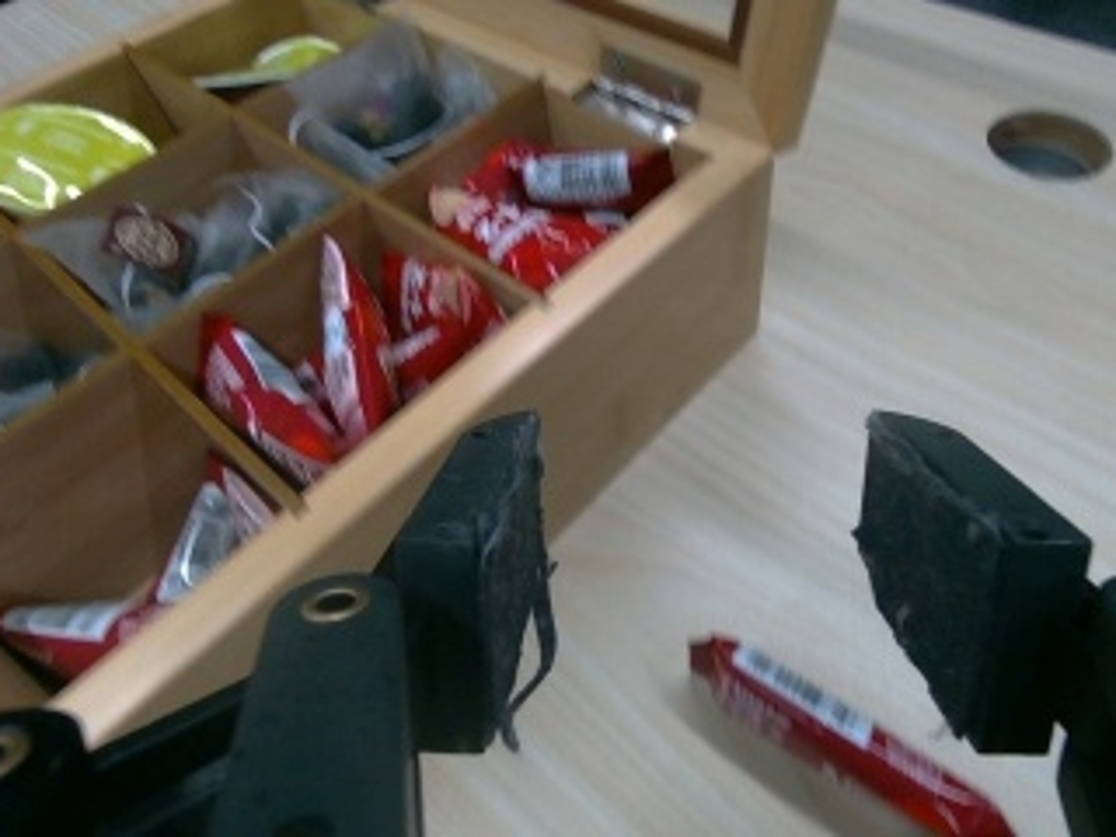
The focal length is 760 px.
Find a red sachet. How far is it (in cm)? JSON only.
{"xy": [765, 692], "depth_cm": 17.2}
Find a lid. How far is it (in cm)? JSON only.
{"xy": [737, 43], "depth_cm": 20.3}
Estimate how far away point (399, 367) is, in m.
0.185
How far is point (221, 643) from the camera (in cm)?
13.6
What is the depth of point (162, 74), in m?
0.257
